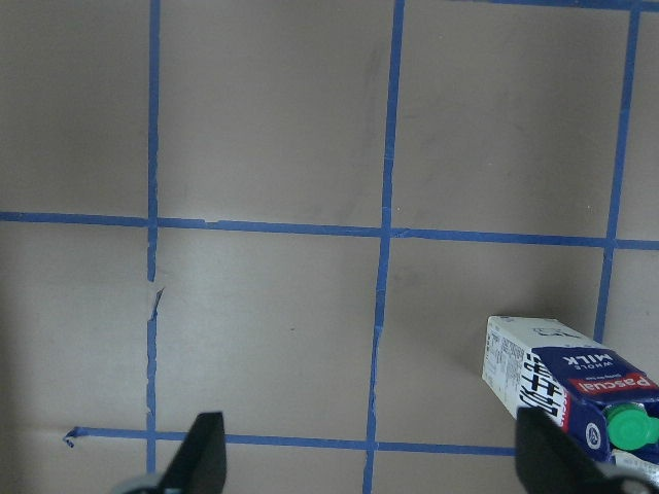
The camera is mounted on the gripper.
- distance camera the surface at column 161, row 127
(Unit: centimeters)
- From the viewpoint of this photo, the surface at column 161, row 127 is 49.3 centimeters away.
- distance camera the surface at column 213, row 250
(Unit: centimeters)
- From the viewpoint of this photo, the surface at column 213, row 250 is 50.9 centimeters away.
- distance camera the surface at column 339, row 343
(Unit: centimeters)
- From the viewpoint of this photo, the surface at column 339, row 343 is 52.1 centimeters away.
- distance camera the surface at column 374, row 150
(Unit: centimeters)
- From the viewpoint of this photo, the surface at column 374, row 150 is 49.5 centimeters away.
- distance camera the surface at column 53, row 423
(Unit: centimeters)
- From the viewpoint of this photo, the surface at column 53, row 423 is 53.4 centimeters away.
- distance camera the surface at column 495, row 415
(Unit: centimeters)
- From the viewpoint of this photo, the surface at column 495, row 415 is 53.1 centimeters away.
